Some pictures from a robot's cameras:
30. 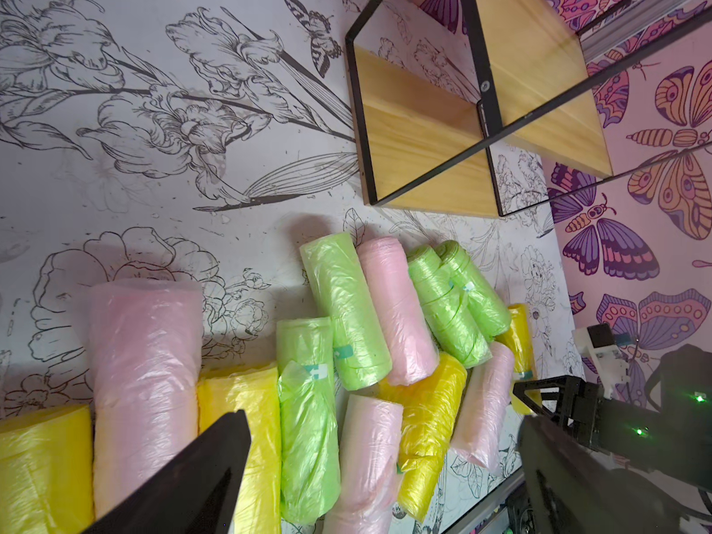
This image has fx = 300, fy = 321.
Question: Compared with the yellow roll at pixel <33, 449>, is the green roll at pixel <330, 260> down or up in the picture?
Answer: Up

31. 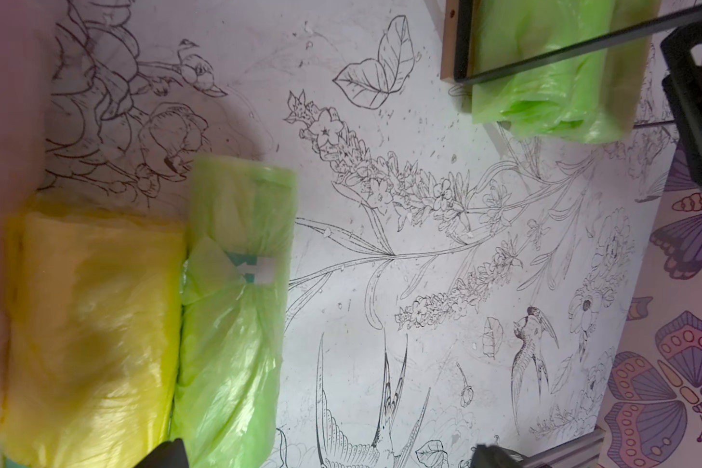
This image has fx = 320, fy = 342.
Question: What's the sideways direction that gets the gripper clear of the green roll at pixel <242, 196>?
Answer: Right

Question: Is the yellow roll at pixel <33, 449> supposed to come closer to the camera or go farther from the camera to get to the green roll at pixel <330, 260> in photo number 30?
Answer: Farther

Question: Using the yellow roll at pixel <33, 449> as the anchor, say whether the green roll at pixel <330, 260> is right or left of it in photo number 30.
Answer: Right

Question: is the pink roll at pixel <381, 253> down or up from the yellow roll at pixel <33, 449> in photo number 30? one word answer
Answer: Up

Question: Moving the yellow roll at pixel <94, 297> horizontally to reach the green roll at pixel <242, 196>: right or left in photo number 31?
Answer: Right

